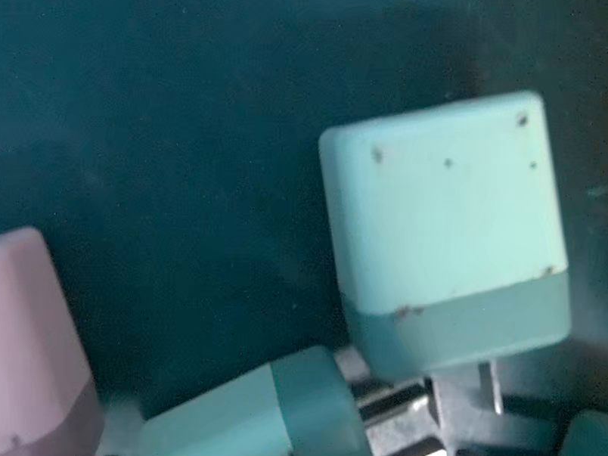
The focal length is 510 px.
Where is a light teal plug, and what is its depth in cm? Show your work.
Location: (435, 179)
Edge pixels: (427, 109), (467, 362)
Size in the image = sqrt((467 - 427)^2 + (362 - 109)^2) = 256 px
Actual size ≈ 4.4 cm
Distance = focal length * actual size / size in the image = 510 * 4.4 / 256 = 8.8 cm
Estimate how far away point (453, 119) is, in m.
0.09
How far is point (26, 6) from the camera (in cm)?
10.1
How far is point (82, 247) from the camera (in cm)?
10.8
